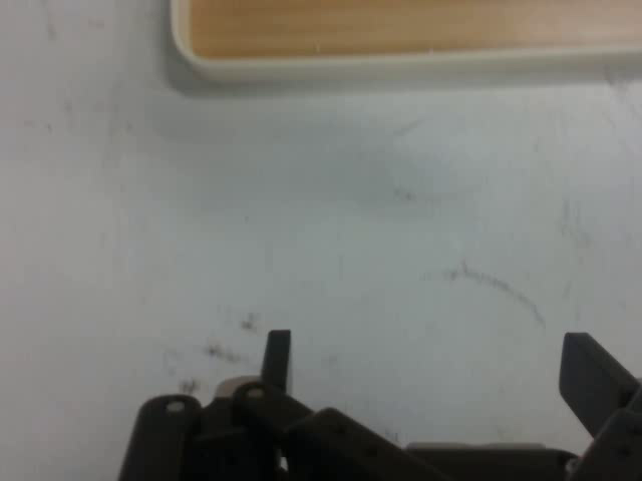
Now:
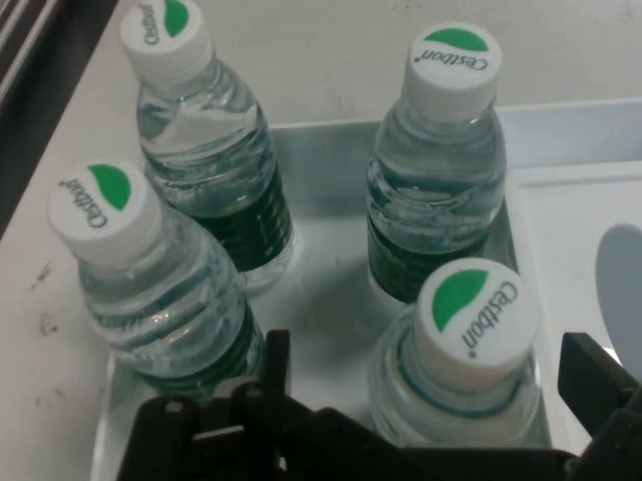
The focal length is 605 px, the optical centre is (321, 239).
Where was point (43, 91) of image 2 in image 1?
out of view
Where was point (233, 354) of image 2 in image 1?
out of view
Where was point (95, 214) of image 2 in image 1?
out of view
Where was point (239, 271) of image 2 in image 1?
out of view
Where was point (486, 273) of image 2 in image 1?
out of view
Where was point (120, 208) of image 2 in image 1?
out of view
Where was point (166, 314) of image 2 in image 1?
out of view
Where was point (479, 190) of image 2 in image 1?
out of view
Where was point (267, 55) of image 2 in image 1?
out of view
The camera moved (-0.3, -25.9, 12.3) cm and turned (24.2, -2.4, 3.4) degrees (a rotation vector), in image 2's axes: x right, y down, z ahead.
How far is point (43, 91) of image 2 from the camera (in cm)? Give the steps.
In image 1: out of view, so can't triangulate
Depth by eye ≈ 59.7 cm
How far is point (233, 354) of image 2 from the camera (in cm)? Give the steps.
In image 1: out of view, so can't triangulate
Depth by eye ≈ 26.5 cm
